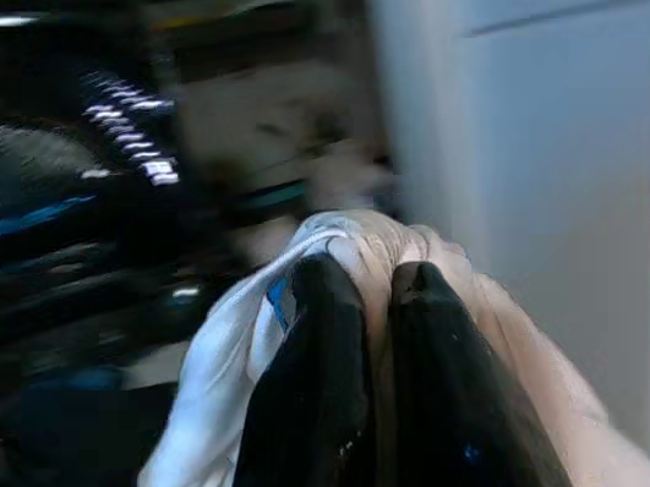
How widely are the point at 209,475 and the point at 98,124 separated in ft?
2.090

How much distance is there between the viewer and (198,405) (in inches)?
4.74

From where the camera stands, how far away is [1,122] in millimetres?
635

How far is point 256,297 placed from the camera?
0.110 metres

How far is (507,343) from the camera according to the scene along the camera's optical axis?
0.323 ft

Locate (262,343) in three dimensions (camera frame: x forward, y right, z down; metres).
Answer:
(0.110, -0.014, 0.022)

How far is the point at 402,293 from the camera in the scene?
8.5cm

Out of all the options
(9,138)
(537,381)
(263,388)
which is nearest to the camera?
(263,388)

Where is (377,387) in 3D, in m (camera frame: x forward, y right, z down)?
(0.077, 0.008, 0.023)

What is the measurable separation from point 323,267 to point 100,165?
2.195 feet

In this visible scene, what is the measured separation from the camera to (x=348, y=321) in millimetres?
72

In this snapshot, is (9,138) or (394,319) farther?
(9,138)

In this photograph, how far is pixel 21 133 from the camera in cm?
64.2

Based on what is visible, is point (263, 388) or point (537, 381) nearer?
point (263, 388)

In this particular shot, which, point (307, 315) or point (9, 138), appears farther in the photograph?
point (9, 138)

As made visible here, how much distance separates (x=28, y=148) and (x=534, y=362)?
2.335ft

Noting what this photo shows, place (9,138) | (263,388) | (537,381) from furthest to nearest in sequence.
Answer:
(9,138)
(537,381)
(263,388)

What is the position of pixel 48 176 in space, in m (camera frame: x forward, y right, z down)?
(0.664, -0.366, -0.088)

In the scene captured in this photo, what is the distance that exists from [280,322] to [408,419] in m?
0.043

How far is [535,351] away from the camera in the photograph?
99 mm

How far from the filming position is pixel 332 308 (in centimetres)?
7.4

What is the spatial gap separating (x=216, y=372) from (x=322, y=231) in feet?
0.140

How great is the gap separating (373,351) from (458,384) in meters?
0.021
